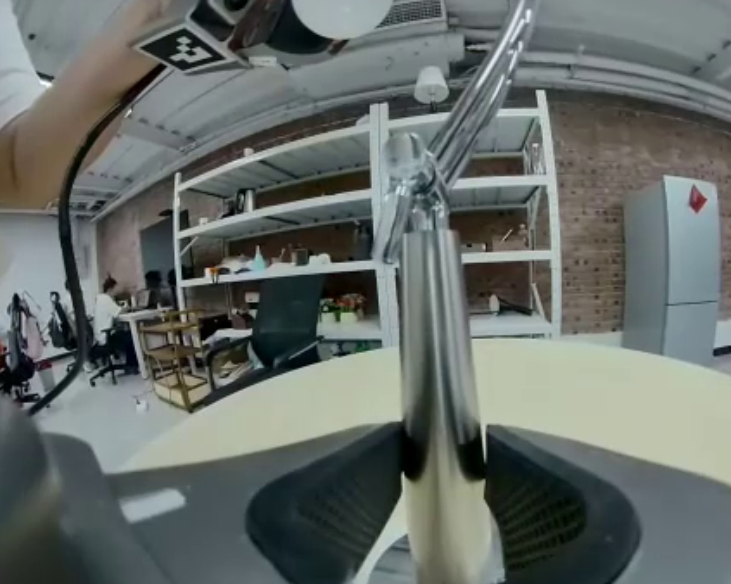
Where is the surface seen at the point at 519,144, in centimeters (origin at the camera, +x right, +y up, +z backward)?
(103.3, 108.8, -149.8)

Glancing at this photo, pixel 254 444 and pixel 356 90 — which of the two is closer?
pixel 254 444

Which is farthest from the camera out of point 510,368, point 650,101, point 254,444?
point 650,101

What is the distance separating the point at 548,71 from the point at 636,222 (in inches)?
51.49

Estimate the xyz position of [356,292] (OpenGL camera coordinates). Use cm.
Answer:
(-7.4, -0.7, -221.4)

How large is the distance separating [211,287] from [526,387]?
3.087 metres

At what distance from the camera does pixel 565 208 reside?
1540 millimetres

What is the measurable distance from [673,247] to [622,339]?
2.909 ft

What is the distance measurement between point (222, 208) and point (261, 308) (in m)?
1.697

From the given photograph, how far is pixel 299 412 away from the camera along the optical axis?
1.437 feet

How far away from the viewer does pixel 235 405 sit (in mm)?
470

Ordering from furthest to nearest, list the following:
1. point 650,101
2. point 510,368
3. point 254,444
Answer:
point 650,101 > point 510,368 > point 254,444

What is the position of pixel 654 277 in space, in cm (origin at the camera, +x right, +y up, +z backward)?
(180.4, 11.3, -101.2)

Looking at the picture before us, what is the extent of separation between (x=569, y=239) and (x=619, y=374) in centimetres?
169.7

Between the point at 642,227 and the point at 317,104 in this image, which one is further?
the point at 317,104

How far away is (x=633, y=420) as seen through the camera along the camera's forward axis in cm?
21.8

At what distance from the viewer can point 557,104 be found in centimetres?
146.2

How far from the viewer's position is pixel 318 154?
1784 millimetres

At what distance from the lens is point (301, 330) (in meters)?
1.384

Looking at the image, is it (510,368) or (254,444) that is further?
(510,368)

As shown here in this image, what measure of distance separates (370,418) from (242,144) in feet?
10.346

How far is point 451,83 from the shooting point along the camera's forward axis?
1655mm

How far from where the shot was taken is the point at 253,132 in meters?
2.506
